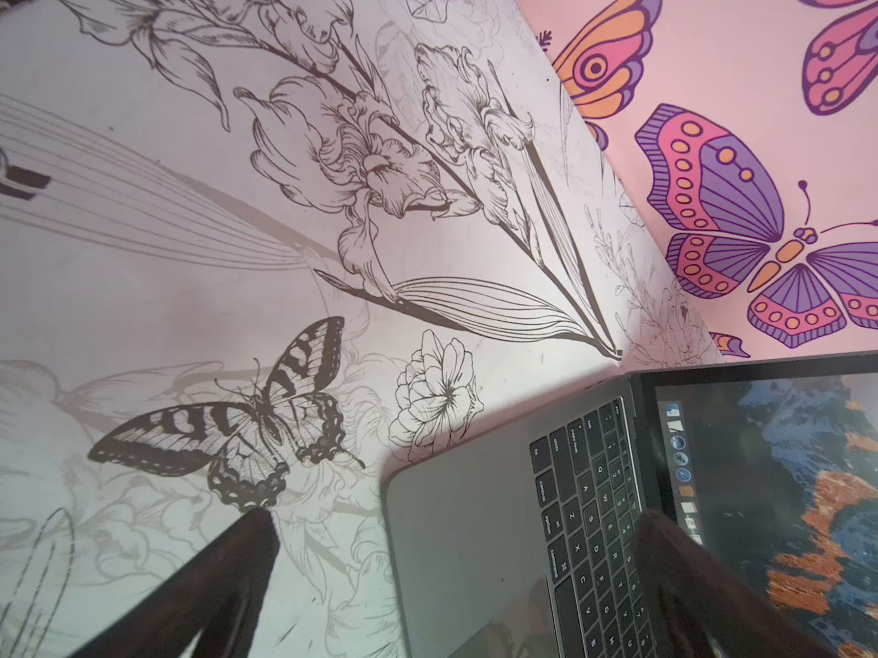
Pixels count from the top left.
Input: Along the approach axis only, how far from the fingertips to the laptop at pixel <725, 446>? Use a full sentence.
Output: For the fingertips to be even with the laptop at pixel <725, 446>, the arm must advance 132 mm.
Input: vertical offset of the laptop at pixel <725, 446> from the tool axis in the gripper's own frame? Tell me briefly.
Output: It's 102 mm down.
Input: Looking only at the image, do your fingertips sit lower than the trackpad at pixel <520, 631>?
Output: No.
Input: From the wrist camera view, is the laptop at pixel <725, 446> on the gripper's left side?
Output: no
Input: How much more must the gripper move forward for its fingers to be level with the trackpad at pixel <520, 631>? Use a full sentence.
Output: The remaining forward travel before the fingers are even with the trackpad at pixel <520, 631> is 48 mm.
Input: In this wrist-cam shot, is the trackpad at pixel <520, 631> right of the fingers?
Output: yes
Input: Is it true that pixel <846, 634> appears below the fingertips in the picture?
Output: Yes.
